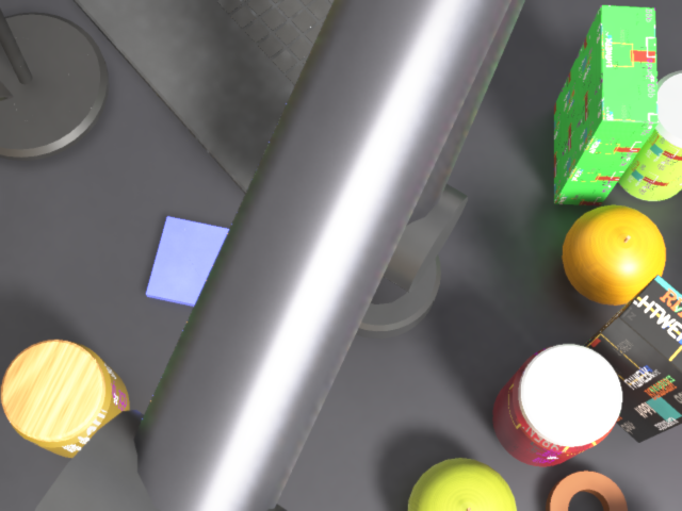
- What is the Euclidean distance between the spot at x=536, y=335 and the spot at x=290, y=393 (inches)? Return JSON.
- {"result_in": 21.3}
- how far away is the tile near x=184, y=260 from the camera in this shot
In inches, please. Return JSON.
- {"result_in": 35.2}
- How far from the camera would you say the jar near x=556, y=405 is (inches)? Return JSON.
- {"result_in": 29.3}
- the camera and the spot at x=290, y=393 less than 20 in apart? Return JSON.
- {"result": true}
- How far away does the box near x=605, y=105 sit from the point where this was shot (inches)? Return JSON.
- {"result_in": 29.8}
